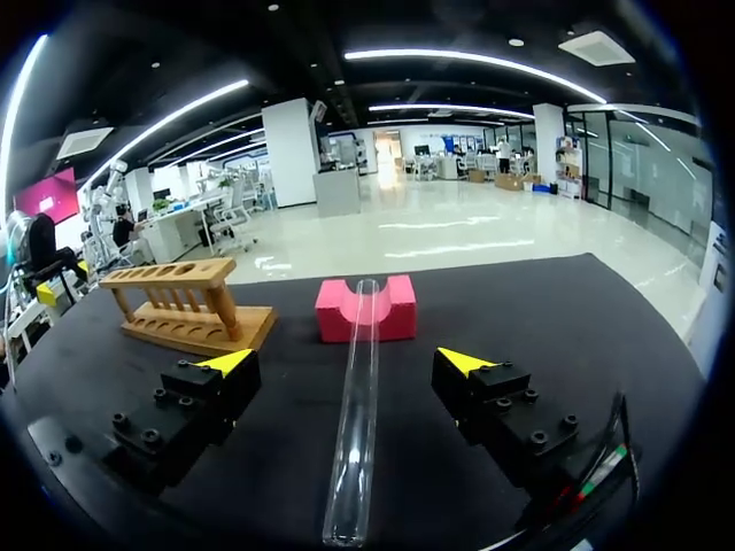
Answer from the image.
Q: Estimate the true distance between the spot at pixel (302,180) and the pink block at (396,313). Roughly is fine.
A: Around 496 centimeters
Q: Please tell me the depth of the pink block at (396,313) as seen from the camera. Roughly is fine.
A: Around 18 centimeters
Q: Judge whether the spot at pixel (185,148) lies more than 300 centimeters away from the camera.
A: Yes
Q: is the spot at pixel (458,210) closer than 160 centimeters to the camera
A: No
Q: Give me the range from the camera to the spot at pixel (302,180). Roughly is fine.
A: Around 468 centimeters
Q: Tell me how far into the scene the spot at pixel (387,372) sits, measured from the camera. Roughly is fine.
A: Around 17 centimeters
